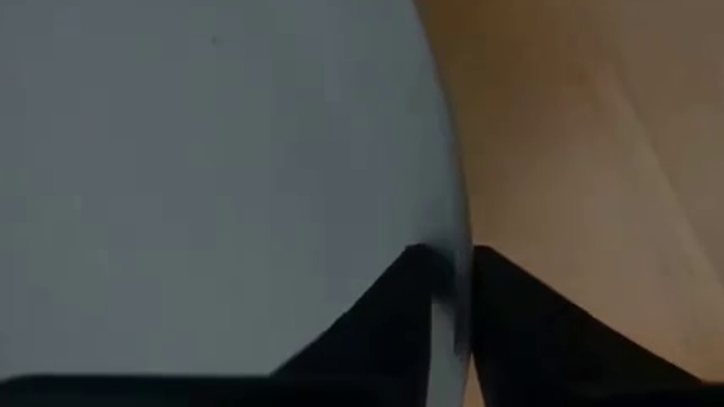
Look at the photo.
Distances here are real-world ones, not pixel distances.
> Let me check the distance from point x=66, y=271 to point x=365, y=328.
Somewhere around 149 millimeters.
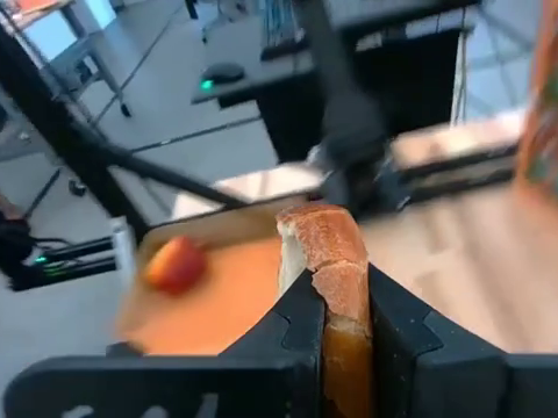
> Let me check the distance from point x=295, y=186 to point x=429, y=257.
Somewhere around 281 millimeters.
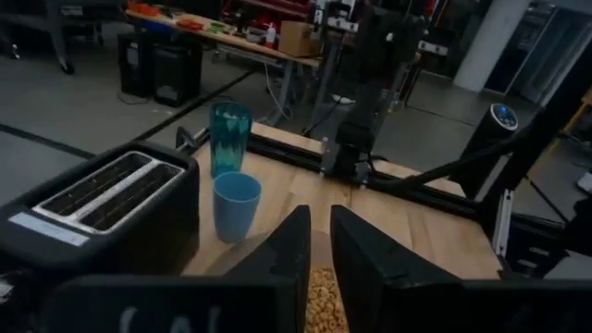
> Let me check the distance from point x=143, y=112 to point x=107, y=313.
Somewhere around 2970 millimeters.
